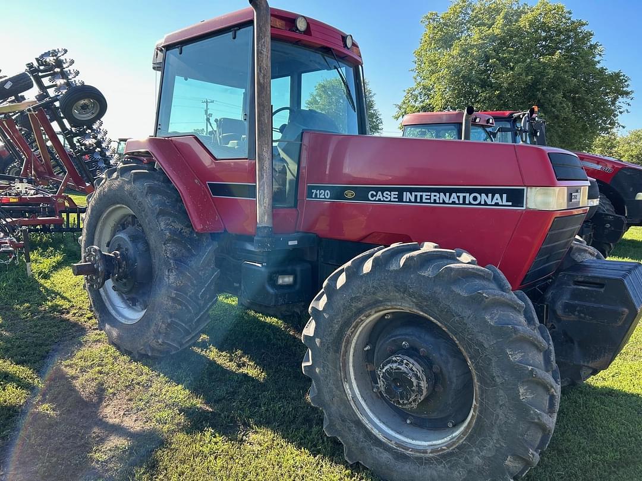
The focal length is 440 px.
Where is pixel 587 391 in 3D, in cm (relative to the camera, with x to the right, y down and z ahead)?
(192, 109, 318)

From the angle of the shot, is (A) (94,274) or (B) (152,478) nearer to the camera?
(B) (152,478)

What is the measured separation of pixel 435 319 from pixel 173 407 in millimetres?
1909

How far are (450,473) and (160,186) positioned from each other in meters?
2.69

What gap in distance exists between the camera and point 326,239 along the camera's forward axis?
3107mm

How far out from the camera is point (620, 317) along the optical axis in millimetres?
2254

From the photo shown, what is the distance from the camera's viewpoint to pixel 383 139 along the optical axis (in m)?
2.61

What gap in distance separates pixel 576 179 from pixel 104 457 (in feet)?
10.1

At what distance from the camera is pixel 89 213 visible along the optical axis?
4016 mm

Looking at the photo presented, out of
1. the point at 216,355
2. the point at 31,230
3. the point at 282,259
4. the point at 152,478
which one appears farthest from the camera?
the point at 31,230

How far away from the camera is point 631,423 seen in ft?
9.20

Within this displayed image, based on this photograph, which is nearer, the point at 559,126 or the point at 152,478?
the point at 152,478

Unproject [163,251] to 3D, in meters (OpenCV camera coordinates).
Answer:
(-1.15, 0.08, 3.19)

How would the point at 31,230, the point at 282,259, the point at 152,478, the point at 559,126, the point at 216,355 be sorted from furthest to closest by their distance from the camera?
the point at 559,126 → the point at 31,230 → the point at 216,355 → the point at 282,259 → the point at 152,478

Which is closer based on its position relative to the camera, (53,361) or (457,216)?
(457,216)

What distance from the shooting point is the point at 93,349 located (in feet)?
12.4

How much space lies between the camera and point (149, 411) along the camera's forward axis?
2.90 m

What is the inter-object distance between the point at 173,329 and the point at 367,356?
152 centimetres

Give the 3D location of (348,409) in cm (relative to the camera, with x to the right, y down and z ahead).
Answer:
(15, 92, 238)

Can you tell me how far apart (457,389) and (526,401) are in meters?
0.36

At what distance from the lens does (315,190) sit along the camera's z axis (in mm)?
2951

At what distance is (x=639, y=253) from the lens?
8.40 m

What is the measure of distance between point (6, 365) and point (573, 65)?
21622 millimetres
